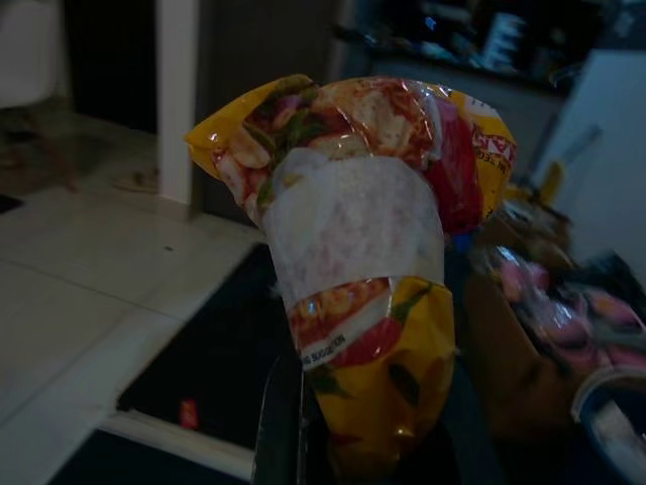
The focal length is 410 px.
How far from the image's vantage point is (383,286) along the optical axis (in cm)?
6.0

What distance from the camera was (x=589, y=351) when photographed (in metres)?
0.953

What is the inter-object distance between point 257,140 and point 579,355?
1.107 metres

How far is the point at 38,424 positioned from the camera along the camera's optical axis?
91.2cm

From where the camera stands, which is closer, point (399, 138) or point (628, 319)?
point (399, 138)

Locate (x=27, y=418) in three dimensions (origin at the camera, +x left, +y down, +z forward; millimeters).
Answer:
(660, 409, 919)

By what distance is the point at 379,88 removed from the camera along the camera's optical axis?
0.250 ft

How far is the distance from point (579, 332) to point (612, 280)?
0.976 ft

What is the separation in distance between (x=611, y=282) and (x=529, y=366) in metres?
0.443

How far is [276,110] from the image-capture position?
0.267 feet

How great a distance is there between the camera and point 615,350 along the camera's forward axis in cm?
93.6

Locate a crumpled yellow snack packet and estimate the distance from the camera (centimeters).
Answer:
(363,284), 6.1 centimeters

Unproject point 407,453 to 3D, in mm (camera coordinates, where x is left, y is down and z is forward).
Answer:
(-13, 34, 64)

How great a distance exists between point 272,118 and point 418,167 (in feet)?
0.100

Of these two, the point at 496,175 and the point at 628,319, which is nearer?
the point at 496,175

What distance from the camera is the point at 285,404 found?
2.75 inches

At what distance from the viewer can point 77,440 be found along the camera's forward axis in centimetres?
89.3
